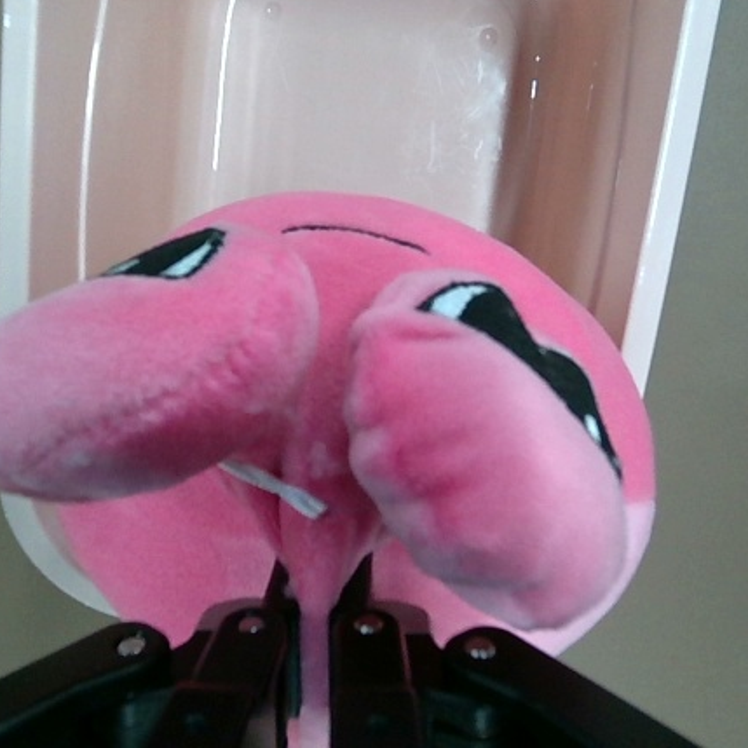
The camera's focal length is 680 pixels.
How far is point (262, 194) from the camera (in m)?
0.371
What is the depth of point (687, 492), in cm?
40.2
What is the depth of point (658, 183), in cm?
23.0
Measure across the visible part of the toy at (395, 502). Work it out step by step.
True size ≈ 12.1 cm
Edge pixels: (134, 258), (555, 651)
Apparent size = √((555 − 134)² + (651 − 258)²) = 576 px
